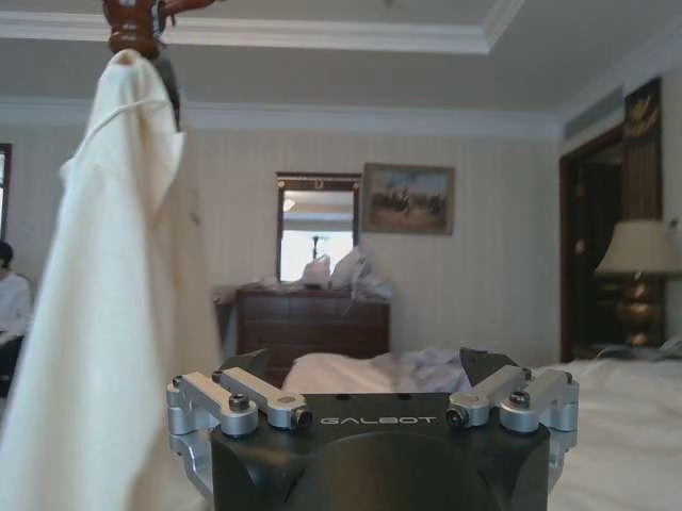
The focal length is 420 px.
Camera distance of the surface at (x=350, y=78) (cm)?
I'd estimate 320.8 centimetres.
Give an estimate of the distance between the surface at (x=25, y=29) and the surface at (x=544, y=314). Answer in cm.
~443.7 centimetres
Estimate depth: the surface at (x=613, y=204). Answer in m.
Around 3.468 metres.
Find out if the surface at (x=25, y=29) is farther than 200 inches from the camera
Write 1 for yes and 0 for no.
0
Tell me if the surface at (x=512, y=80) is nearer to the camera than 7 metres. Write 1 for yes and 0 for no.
1
